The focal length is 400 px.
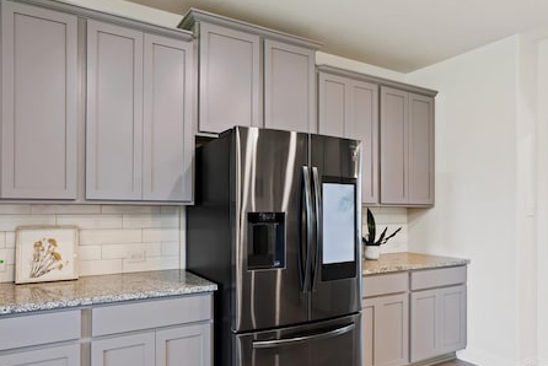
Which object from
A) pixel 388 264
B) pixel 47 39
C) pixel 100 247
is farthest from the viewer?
pixel 388 264

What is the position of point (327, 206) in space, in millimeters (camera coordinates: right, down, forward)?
(322, 149, 2476)

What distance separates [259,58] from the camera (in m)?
2.84

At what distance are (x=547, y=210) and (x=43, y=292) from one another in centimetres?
380

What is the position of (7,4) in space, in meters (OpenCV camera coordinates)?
(-1.40, -0.94, 2.02)

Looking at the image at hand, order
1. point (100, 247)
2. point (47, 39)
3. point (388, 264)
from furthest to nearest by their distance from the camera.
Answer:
point (388, 264) → point (100, 247) → point (47, 39)

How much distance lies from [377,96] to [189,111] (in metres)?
1.85

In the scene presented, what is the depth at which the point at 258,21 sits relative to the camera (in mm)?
3081

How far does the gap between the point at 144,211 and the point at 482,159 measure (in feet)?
9.50

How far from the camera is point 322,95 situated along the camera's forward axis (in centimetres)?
325

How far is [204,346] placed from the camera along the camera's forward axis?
225cm

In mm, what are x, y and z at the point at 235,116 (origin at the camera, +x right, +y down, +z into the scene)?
(-271, -457, 2723)

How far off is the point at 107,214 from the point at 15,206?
54cm

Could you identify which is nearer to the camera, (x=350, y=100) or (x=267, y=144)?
(x=267, y=144)

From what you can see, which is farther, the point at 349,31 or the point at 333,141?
the point at 349,31

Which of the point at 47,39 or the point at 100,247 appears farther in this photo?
the point at 100,247

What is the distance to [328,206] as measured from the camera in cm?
248

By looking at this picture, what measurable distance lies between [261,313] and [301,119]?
4.91 ft

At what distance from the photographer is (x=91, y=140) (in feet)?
7.29

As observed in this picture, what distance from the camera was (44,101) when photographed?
2103mm

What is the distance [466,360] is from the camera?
3643mm

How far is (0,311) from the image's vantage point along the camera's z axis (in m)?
1.68

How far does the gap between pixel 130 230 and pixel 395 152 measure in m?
2.42
